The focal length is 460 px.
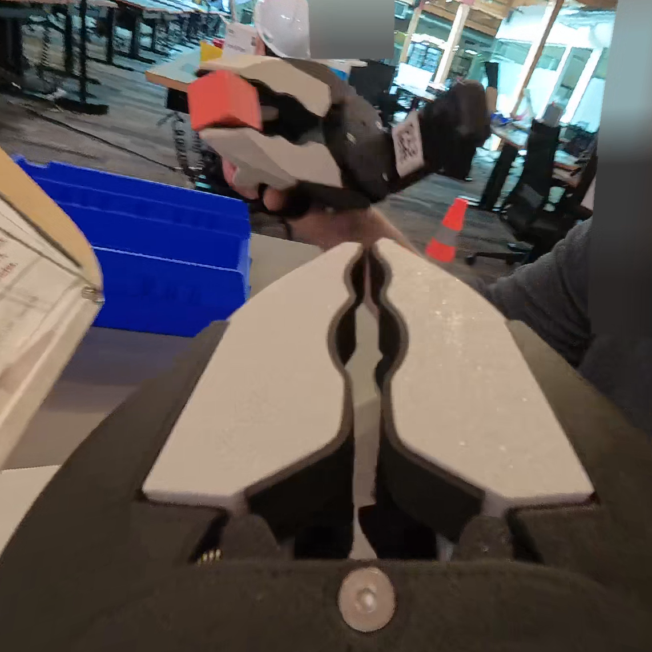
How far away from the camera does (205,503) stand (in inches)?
2.63

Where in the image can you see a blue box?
(169,257)

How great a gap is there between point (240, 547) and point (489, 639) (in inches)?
1.18

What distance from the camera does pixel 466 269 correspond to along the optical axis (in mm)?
2968

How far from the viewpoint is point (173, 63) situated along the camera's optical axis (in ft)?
6.299

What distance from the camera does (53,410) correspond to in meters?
0.426

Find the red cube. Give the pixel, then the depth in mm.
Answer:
(225, 100), 225 mm

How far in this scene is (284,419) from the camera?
7.6 cm

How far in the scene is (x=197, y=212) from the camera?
25.57 inches

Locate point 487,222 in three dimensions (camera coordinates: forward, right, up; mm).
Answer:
(4098, 1526, 989)

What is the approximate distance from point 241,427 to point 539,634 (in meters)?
0.047

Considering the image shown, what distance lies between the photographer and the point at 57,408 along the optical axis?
428 mm

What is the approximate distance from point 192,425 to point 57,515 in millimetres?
20

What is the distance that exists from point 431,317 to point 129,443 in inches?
2.29

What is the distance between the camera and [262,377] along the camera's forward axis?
0.084m

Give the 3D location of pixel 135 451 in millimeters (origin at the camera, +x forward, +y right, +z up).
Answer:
(74, -28, -18)
